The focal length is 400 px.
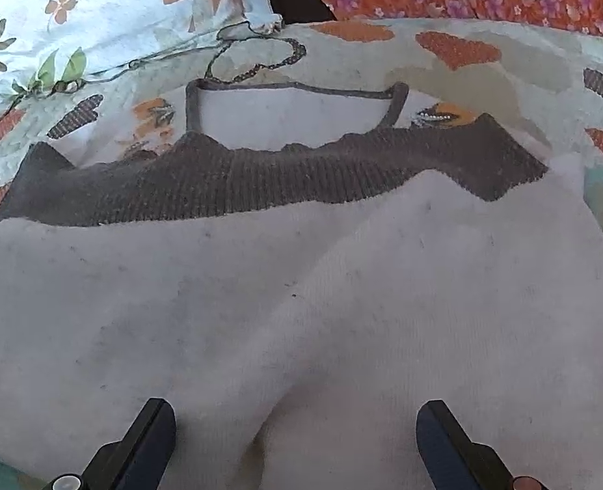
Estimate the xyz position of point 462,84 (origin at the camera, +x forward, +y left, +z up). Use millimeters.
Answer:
(300, -134, 138)

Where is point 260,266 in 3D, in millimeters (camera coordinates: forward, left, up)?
(153, 16, -8)

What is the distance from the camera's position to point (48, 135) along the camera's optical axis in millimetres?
362

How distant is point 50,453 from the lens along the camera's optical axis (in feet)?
0.394

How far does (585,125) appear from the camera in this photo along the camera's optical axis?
0.871ft

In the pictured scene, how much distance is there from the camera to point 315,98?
0.293 meters

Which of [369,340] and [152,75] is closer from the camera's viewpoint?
[369,340]

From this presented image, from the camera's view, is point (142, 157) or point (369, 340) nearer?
point (369, 340)

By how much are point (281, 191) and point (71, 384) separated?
12.9cm

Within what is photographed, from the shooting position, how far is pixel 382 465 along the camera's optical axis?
0.110 metres

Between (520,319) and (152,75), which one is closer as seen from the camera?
(520,319)

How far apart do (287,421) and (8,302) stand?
156 mm

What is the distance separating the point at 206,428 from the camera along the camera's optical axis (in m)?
0.115

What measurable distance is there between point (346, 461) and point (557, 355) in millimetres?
89

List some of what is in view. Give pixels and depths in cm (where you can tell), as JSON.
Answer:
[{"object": "sweater", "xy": [275, 304], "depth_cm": 14.1}, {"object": "ribbed grey band", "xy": [263, 174]}]

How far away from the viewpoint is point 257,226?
0.169m

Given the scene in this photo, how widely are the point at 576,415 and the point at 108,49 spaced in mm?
527

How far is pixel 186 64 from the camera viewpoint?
389mm
